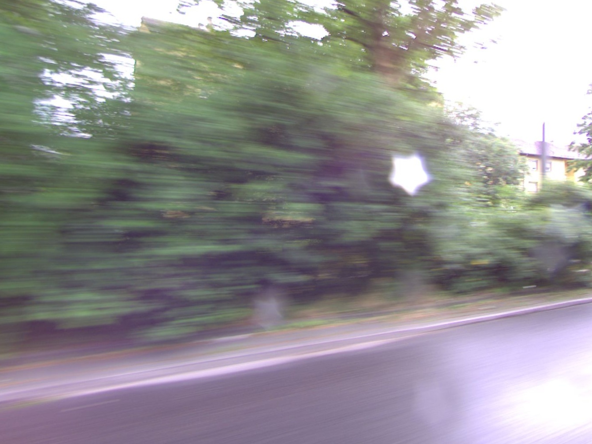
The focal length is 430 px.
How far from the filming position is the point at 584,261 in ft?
32.0

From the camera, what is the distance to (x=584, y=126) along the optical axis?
35908mm

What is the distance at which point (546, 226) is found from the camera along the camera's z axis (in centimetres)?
791

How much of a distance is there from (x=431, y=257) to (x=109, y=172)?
6.01 m

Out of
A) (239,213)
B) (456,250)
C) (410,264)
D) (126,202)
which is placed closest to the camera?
(126,202)

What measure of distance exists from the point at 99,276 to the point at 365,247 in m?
3.95

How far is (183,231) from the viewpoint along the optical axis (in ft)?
13.9

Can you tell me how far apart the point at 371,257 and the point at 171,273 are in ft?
12.4

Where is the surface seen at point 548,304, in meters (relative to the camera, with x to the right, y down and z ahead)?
(4.28, 1.35, 7.57)

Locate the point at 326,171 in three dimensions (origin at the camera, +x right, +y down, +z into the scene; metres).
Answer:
(0.37, -0.60, 5.27)

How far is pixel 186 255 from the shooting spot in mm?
4286

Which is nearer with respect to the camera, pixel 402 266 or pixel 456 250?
pixel 402 266

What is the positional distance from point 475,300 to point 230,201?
489 centimetres

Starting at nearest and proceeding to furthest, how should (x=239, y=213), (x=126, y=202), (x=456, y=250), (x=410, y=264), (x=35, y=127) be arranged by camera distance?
(x=35, y=127), (x=126, y=202), (x=239, y=213), (x=410, y=264), (x=456, y=250)

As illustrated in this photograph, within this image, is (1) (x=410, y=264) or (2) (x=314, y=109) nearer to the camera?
(2) (x=314, y=109)

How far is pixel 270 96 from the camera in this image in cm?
457

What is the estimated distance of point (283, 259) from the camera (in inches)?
220

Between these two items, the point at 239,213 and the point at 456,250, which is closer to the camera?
the point at 239,213

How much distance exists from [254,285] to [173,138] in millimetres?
2332

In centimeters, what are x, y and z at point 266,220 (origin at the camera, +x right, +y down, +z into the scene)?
(-36, -3, 515)

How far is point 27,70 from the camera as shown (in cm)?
377

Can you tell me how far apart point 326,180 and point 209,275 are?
5.56 ft

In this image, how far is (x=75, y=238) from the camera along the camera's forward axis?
4.04 metres
